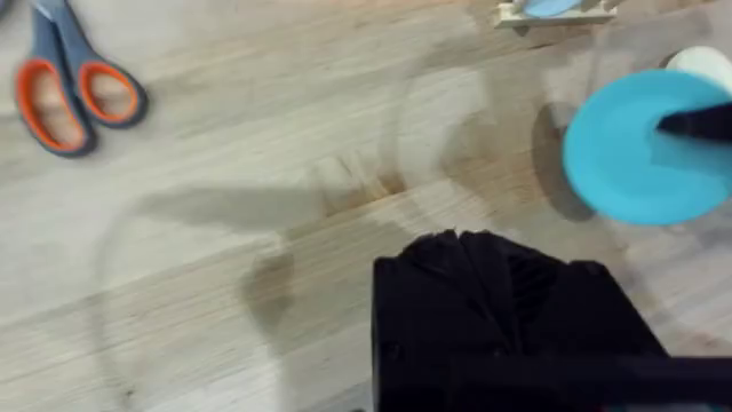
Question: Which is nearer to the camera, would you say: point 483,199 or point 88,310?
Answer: point 88,310

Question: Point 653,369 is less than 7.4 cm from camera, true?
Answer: no

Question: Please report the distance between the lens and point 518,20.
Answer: 37.9 cm

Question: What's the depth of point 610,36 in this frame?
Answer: 41.8 cm

